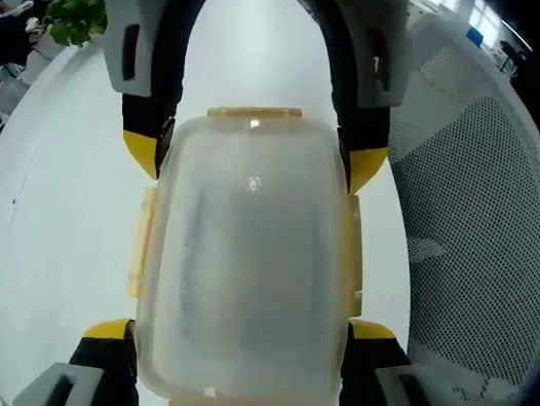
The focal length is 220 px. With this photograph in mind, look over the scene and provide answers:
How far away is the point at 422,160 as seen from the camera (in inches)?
7.95

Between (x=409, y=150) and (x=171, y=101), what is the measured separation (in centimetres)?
25.0

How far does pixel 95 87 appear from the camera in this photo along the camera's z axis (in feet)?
0.95

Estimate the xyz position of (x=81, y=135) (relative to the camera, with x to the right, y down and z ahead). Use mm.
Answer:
(-291, -118, 235)

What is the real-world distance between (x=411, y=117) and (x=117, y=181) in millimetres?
354

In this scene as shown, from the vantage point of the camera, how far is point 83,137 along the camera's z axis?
23.3 centimetres

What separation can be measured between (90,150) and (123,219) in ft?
0.47

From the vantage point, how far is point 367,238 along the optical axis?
0.573 ft

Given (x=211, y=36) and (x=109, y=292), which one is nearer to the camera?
(x=109, y=292)

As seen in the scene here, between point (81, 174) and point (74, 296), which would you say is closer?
point (74, 296)

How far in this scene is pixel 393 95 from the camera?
73 millimetres

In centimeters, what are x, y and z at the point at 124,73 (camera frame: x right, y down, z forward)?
(-6.1, -5.9, 6.7)

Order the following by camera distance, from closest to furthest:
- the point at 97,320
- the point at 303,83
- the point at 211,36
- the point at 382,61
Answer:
the point at 382,61 < the point at 97,320 < the point at 303,83 < the point at 211,36

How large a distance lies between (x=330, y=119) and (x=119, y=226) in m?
0.25

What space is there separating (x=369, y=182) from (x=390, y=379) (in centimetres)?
17.6

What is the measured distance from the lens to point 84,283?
153 millimetres

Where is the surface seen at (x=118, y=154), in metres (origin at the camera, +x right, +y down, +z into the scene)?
(-0.180, -0.063, 0.212)

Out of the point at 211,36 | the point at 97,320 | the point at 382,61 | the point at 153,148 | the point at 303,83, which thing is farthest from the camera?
the point at 211,36

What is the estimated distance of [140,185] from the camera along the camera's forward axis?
195 mm

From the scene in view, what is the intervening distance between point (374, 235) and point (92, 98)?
49.2 cm

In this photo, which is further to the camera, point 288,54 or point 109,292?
point 288,54

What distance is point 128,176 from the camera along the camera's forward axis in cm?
19.9

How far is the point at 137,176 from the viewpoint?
19.9 centimetres
